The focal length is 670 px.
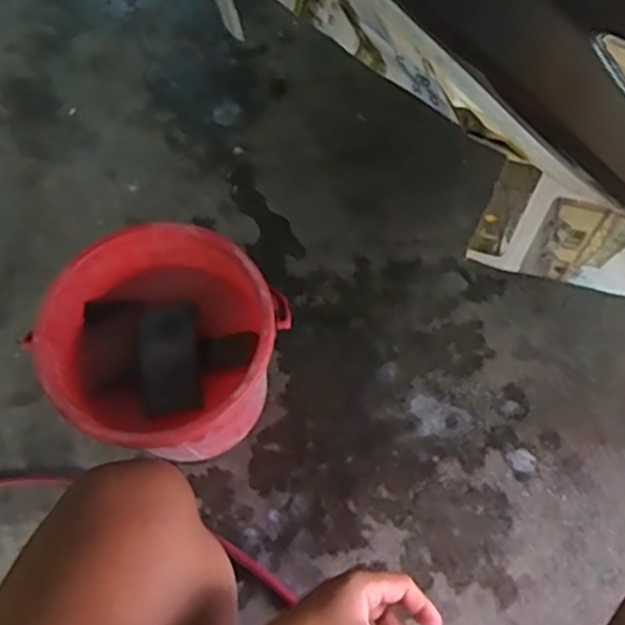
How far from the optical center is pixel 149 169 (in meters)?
1.078

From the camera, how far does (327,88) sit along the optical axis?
1.099 m

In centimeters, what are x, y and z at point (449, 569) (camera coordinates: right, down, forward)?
(16.6, 31.1, 80.7)

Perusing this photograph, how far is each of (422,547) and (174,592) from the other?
39.1 cm

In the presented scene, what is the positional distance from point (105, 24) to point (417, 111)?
0.606m

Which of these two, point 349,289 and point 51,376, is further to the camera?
point 349,289

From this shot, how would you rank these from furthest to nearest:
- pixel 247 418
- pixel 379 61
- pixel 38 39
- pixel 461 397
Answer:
pixel 38 39, pixel 461 397, pixel 247 418, pixel 379 61

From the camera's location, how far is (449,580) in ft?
2.634

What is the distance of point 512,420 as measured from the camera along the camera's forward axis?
874 mm

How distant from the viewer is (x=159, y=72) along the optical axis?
45.31 inches

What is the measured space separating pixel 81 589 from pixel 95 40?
3.305 ft

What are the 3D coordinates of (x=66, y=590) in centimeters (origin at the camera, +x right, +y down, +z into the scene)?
(-18.1, 20.4, 49.1)

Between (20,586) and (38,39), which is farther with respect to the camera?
(38,39)

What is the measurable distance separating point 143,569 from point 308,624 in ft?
0.456

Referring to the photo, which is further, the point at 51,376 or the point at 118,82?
the point at 118,82

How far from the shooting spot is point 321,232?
1.002 metres

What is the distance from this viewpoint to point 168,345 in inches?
30.19

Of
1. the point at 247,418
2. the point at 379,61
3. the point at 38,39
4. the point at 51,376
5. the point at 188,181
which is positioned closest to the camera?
the point at 379,61

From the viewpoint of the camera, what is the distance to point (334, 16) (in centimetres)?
51.6

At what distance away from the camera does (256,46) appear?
117.0cm

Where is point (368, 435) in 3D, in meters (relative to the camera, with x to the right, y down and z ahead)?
(0.073, 0.161, 0.874)

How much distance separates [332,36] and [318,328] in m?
0.473

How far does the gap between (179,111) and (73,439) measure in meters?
0.564
